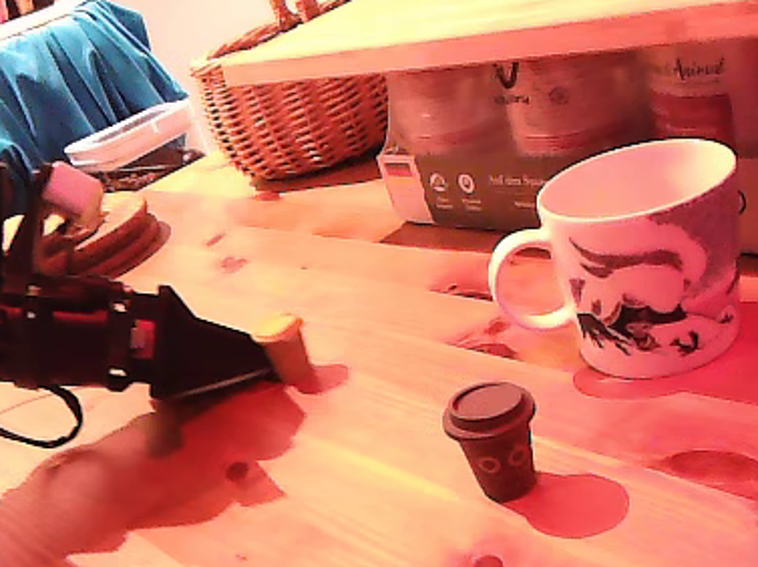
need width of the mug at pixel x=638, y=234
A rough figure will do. 0.11m.
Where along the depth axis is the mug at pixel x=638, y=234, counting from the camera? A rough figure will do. 0.38m.
